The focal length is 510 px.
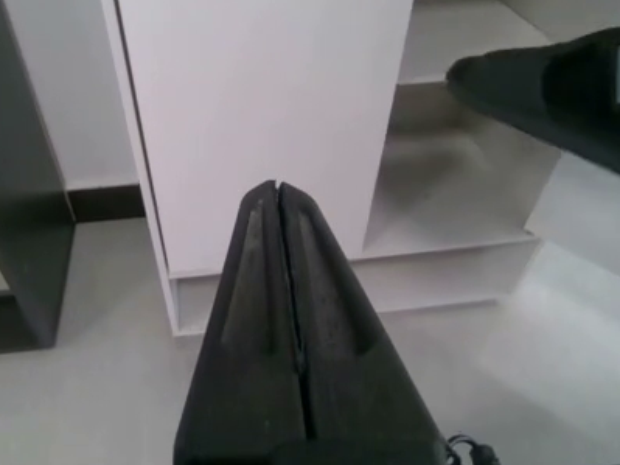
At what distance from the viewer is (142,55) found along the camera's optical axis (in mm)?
362

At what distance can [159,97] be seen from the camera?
39.0 cm

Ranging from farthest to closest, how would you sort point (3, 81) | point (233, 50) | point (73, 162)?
point (73, 162)
point (3, 81)
point (233, 50)

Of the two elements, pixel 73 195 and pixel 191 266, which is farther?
pixel 73 195

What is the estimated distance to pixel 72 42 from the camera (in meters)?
0.577

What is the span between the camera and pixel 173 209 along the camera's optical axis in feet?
1.553

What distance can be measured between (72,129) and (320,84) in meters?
0.414

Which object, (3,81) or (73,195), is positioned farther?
(73,195)

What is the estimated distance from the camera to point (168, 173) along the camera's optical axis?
17.46 inches

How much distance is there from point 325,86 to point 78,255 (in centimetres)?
49.0

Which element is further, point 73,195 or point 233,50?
point 73,195

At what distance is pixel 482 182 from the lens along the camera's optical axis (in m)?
0.661

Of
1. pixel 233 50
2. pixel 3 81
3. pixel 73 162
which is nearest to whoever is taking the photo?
pixel 233 50

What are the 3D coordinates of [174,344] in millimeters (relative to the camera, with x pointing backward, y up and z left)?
(-628, -142, 172)

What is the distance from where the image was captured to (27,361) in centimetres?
59.0

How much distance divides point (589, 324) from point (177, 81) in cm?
59.7

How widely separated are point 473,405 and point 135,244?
0.496 metres

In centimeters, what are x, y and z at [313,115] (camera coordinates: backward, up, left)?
(-43.6, 10.0, -0.2)

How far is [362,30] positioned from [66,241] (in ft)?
1.738

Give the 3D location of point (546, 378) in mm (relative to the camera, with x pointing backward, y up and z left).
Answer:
(-643, -172, -275)

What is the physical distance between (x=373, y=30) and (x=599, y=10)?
0.233 m

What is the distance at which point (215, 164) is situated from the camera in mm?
449

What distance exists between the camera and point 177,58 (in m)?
0.371
